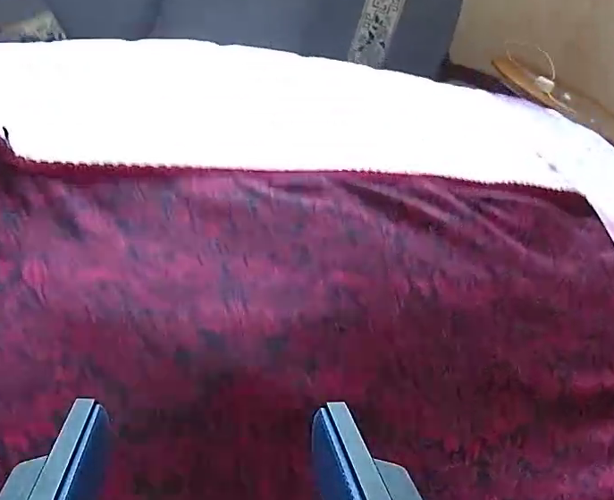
Q: Which is at a greater distance from the camera, point <172, 434> or point <364, 36>?
A: Point <364, 36>.
Q: Distance from camera to point <342, 359>: does it exceed 0.08 m? Write 1 for yes and 0 for no.
A: 1
Q: How far is point <364, 36> from point <173, 98>?
A: 1.087 m.
Q: Let me know the depth of point <265, 335>.
A: 0.193 m.
Q: What's the as-the-crow-flies distance from point <227, 221> to point <600, 441>?
A: 0.206 m.
